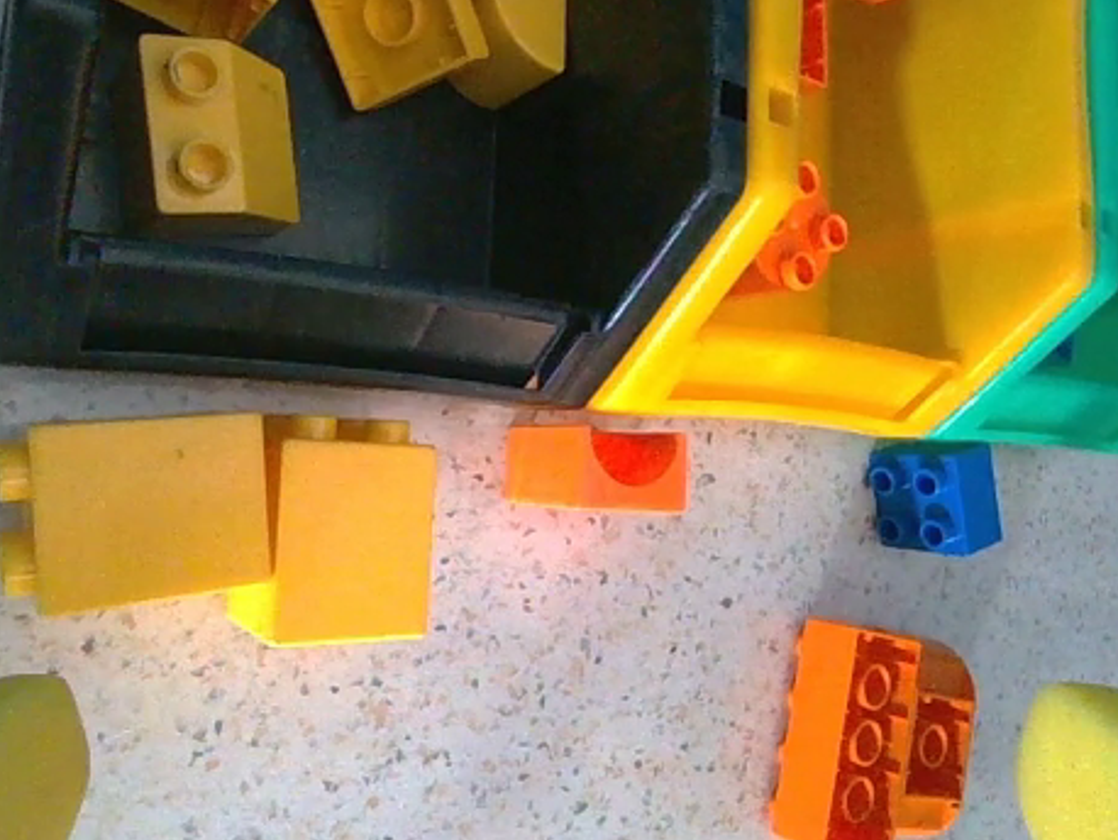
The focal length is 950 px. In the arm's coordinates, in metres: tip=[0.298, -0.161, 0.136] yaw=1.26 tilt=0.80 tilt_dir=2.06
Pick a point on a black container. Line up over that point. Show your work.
Black container: pixel (477, 252)
Where the gripper would land: (250, 600)
Error right in the picture: about 0.062 m
Error up in the picture: about 0.075 m
Picture right, in the arm's axes = (cos(yaw), sin(yaw)) = (cos(1.26), sin(1.26)) = (0.306, 0.952)
Picture up, in the arm's axes = (-sin(yaw), cos(yaw)) = (-0.952, 0.306)
Move = error right * picture right + error up * picture up = 0.062 * (0.306, 0.952) + 0.075 * (-0.952, 0.306) = (-0.052, 0.082) m
Target = tip + move = (0.298, -0.161) + (-0.052, 0.082) = (0.246, -0.079) m
Distance to move = sqrt((-0.052)^2 + 0.082^2) = 0.097 m
Lined up already (within 0.02 m)? 0.097 >= 0.02, so no
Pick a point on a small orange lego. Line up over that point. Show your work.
Small orange lego: pixel (579, 467)
Where the gripper would land: (250, 600)
Error right in the picture: about 0.073 m
Error up in the picture: about 0.024 m
Picture right, in the arm's axes = (cos(yaw), sin(yaw)) = (cos(1.26), sin(1.26)) = (0.306, 0.952)
Picture up, in the arm's axes = (-sin(yaw), cos(yaw)) = (-0.952, 0.306)
Move = error right * picture right + error up * picture up = 0.073 * (0.306, 0.952) + 0.024 * (-0.952, 0.306) = (-0.001, 0.077) m
Target = tip + move = (0.298, -0.161) + (-0.001, 0.077) = (0.297, -0.084) m
Distance to move = sqrt((-0.001)^2 + 0.077^2) = 0.077 m
Lined up already (within 0.02 m)? 0.077 >= 0.02, so no
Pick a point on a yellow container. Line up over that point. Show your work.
Yellow container: pixel (943, 135)
Where the gripper would land: (250, 600)
Error right in the picture: about 0.189 m
Error up in the picture: about 0.115 m
Picture right, in the arm's axes = (cos(yaw), sin(yaw)) = (cos(1.26), sin(1.26)) = (0.306, 0.952)
Picture up, in the arm's axes = (-sin(yaw), cos(yaw)) = (-0.952, 0.306)
Move = error right * picture right + error up * picture up = 0.189 * (0.306, 0.952) + 0.115 * (-0.952, 0.306) = (-0.052, 0.215) m
Target = tip + move = (0.298, -0.161) + (-0.052, 0.215) = (0.246, 0.054) m
Distance to move = sqrt((-0.052)^2 + 0.215^2) = 0.221 m
Lined up already (within 0.02 m)? 0.221 >= 0.02, so no
